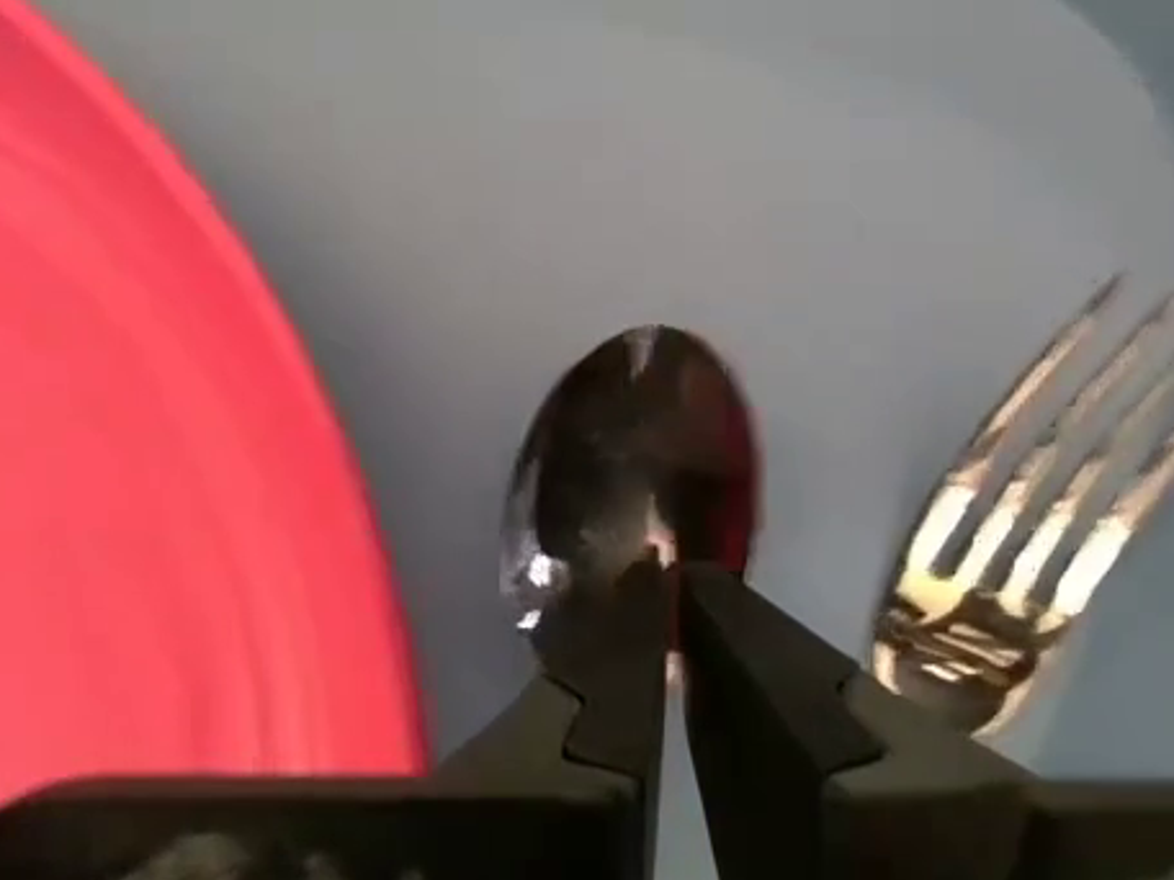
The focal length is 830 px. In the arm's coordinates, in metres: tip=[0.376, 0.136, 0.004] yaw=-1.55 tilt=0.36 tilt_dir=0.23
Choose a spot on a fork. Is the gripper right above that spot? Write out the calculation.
Fork: pixel (1056, 510)
Going straight down, the gripper lands at: (681, 594)
Offset right in the picture ≈ 0.050 m
Offset up in the picture ≈ 0.011 m
Picture right, in the arm's axes = (cos(yaw), sin(yaw)) = (cos(-1.55), sin(-1.55)) = (0.021, -1.000)
Picture up, in the arm's axes = (-sin(yaw), cos(yaw)) = (1.000, 0.021)
Move = offset right × picture right + offset up × picture up = 0.050 × (0.021, -1.000) + 0.011 × (1.000, 0.021) = (0.012, -0.050) m
Target = tip + move = (0.376, 0.136) + (0.012, -0.050) = (0.388, 0.086) m
Length of the move = √(0.012² + (-0.050)²) = 0.051 m
Lined up (within 0.02 m)? 0.051 ≥ 0.02, so no
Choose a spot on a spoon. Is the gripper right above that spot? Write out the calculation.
Spoon: pixel (642, 472)
Going straight down, the gripper lands at: (681, 594)
Offset right in the picture ≈ -0.005 m
Offset up in the picture ≈ 0.016 m
Picture right, in the arm's axes = (cos(yaw), sin(yaw)) = (cos(-1.55), sin(-1.55)) = (0.021, -1.000)
Picture up, in the arm's axes = (-sin(yaw), cos(yaw)) = (1.000, 0.021)
Move = offset right × picture right + offset up × picture up = -0.005 × (0.021, -1.000) + 0.016 × (1.000, 0.021) = (0.016, 0.005) m
Target = tip + move = (0.376, 0.136) + (0.016, 0.005) = (0.392, 0.141) m
Length of the move = √(0.016² + 0.005²) = 0.017 m
Lined up (within 0.02 m)? 0.017 < 0.02, so yes
